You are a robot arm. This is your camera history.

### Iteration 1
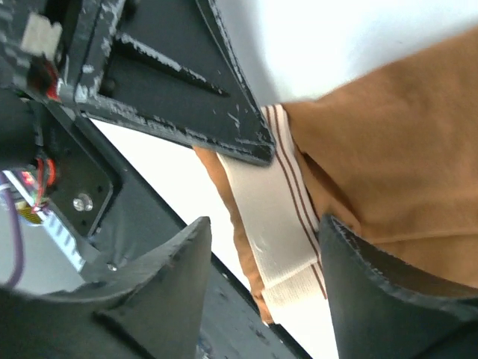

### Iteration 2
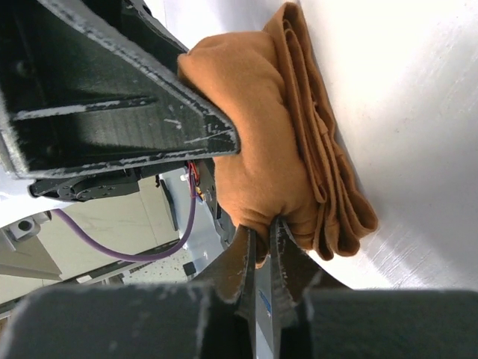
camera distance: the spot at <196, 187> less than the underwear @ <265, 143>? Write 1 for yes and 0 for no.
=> 0
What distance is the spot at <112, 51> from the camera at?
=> Around 4.5 inches
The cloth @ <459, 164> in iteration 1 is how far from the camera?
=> Around 4.7 inches
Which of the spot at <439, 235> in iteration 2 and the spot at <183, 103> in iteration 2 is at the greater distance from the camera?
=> The spot at <183, 103> in iteration 2
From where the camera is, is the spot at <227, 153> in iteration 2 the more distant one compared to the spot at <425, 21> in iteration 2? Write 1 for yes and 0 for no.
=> 1
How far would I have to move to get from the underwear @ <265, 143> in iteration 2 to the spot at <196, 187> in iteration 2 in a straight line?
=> Around 11.6 inches
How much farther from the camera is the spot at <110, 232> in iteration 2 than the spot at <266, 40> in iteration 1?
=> 91.5 inches
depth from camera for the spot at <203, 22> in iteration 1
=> Around 4.9 inches
